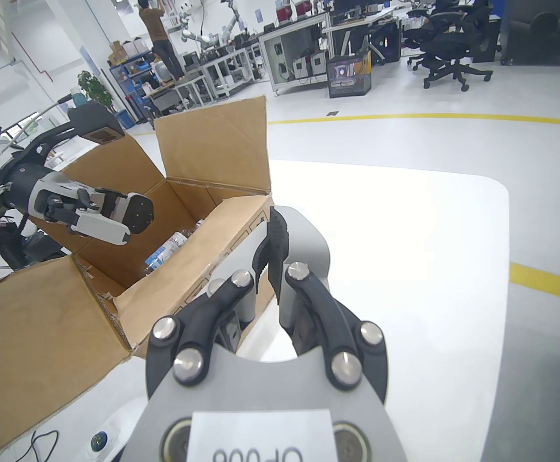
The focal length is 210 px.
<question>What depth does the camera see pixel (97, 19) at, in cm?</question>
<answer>approx. 376.9 cm</answer>
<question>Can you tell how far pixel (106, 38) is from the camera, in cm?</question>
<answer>approx. 401.3 cm</answer>
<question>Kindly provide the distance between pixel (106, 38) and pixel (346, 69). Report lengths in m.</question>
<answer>approx. 5.030 m</answer>
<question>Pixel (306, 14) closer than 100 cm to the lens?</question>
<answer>no</answer>
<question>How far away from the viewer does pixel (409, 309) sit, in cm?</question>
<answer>approx. 28.1 cm</answer>
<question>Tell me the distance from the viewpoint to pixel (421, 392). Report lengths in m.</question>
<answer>approx. 0.220 m</answer>
